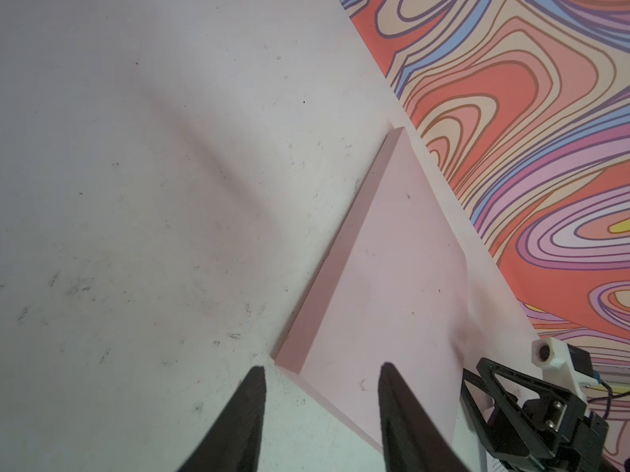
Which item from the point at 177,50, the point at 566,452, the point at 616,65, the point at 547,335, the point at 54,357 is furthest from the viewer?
the point at 547,335

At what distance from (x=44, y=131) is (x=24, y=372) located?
103 millimetres

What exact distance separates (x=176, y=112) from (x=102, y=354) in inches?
5.43

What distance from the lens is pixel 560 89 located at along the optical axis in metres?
0.36

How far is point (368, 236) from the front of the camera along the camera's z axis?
24.4cm

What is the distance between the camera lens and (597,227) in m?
0.46

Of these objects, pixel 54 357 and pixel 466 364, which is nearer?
pixel 54 357

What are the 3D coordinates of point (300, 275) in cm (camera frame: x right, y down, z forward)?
(-1.1, 3.0, 21.2)

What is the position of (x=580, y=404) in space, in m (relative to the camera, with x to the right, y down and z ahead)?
(0.259, 0.154, 0.256)

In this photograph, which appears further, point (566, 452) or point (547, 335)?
point (547, 335)

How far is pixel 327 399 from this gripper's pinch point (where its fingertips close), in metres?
0.10

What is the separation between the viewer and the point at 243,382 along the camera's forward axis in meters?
0.08

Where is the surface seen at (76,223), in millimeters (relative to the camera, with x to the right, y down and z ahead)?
(-117, -6, 131)

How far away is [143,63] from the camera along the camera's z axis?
0.17 metres

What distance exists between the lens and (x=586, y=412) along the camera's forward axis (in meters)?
0.26

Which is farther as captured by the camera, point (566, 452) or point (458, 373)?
point (458, 373)

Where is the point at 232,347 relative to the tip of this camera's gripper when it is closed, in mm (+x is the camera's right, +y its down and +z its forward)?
(-52, 15, 72)

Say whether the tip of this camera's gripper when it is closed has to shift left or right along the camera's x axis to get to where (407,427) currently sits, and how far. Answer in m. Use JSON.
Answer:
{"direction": "right", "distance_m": 0.023}

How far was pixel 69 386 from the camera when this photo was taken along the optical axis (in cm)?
11.8

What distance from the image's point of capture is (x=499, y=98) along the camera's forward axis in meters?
0.39

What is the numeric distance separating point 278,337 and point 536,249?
58.8cm

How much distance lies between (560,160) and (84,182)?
0.59 meters

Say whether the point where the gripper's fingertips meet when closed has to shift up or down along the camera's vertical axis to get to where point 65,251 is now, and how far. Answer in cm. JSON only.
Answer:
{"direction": "up", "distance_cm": 4.3}

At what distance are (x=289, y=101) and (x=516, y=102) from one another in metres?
0.36

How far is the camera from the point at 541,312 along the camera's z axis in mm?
633

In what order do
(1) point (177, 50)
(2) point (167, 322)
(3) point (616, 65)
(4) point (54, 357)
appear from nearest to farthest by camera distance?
(4) point (54, 357)
(2) point (167, 322)
(1) point (177, 50)
(3) point (616, 65)

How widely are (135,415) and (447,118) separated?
51.1 cm
